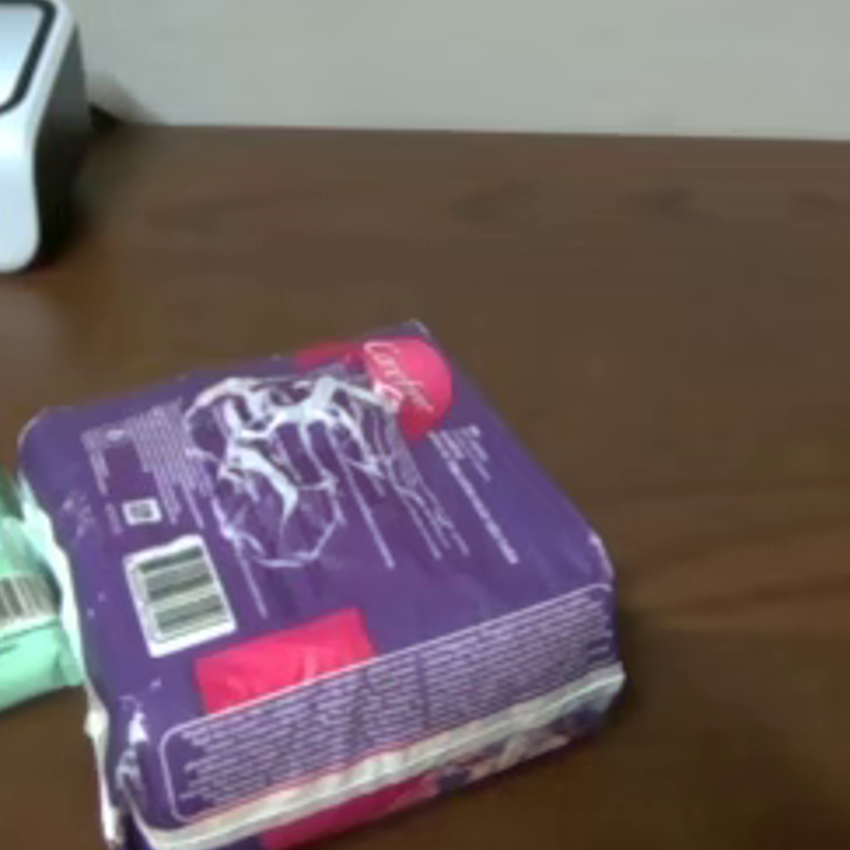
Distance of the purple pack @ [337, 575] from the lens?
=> Around 24.4 centimeters
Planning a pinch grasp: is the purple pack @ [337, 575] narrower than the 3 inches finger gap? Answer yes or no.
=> No
